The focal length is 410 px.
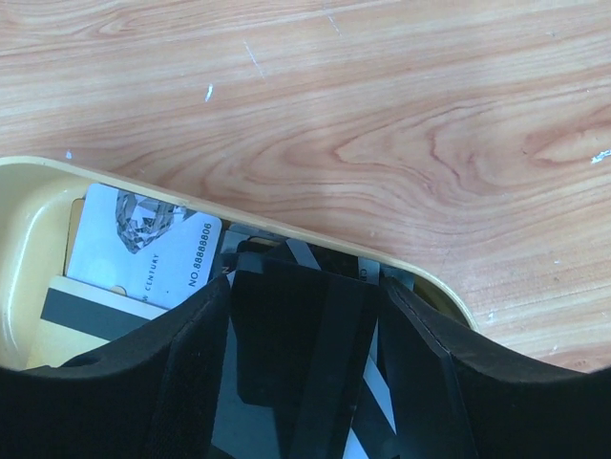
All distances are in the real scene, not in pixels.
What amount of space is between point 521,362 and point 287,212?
0.113 m

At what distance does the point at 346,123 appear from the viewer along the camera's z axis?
170 millimetres

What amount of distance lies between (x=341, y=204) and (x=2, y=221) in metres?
0.135

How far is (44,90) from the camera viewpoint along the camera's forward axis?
0.172 meters

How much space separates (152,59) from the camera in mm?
171

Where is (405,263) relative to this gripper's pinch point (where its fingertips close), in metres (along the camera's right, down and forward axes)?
(0.036, -0.007, 0.007)

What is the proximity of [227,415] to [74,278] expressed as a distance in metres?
0.079

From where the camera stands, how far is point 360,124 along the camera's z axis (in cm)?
17.0

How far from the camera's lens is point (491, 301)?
0.565ft

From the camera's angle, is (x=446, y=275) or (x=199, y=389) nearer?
(x=199, y=389)

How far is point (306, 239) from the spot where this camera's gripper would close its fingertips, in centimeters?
1.8

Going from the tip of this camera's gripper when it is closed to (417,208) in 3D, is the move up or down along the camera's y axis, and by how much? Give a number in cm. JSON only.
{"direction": "up", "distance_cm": 2.9}

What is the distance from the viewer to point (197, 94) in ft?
0.561

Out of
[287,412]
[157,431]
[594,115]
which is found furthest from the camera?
[594,115]

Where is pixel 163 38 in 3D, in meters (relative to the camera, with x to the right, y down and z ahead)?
(-0.058, -0.078, 0.170)

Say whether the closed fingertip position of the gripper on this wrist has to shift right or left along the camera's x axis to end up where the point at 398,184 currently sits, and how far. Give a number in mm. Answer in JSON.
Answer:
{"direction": "right", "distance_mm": 37}

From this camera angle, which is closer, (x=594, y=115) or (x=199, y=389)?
(x=199, y=389)

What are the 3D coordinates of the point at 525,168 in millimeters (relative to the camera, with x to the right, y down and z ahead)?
(92, -25, 170)

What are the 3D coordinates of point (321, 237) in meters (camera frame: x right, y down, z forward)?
(0.006, 0.003, 0.157)

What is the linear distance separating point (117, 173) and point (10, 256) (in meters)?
0.058

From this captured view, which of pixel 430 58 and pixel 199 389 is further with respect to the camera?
pixel 430 58

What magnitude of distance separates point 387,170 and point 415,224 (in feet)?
0.083

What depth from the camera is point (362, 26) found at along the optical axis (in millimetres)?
169

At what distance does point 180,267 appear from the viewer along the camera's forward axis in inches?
6.19

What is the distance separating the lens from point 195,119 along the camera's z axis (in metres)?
0.172

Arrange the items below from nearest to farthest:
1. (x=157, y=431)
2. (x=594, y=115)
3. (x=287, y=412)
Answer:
(x=157, y=431)
(x=287, y=412)
(x=594, y=115)

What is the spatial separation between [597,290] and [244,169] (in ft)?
0.516
